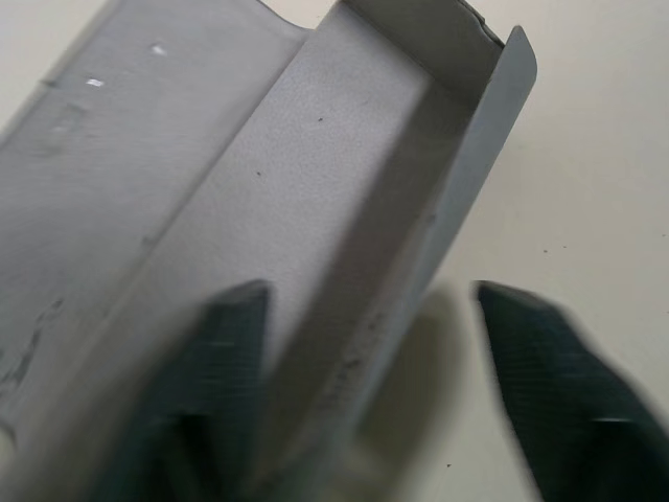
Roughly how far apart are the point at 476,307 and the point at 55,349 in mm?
100

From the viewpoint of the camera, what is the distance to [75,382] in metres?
0.092

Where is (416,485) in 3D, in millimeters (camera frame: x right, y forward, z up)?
(19, 96, -55)

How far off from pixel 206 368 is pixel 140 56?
4.04 inches

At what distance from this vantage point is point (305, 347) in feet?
0.335

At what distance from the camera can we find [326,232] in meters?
0.108

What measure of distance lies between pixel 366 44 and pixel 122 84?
7.4 centimetres

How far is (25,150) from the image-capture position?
10.8 cm

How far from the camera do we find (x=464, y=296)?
10.7cm

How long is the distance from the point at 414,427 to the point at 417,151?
74mm

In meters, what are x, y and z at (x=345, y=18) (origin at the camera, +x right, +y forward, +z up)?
(0.004, 0.137, 0.078)

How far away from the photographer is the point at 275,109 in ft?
0.397

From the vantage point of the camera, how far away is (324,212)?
0.110m

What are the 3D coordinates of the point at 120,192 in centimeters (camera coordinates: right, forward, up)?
(-5.7, 11.0, 1.6)

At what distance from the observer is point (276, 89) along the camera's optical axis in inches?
4.82

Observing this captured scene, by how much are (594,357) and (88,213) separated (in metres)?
0.118

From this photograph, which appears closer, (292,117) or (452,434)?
(452,434)

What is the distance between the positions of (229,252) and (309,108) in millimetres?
49

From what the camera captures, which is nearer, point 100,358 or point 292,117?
point 100,358

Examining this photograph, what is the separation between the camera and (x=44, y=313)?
0.097 meters

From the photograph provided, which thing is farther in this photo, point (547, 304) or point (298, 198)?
point (298, 198)
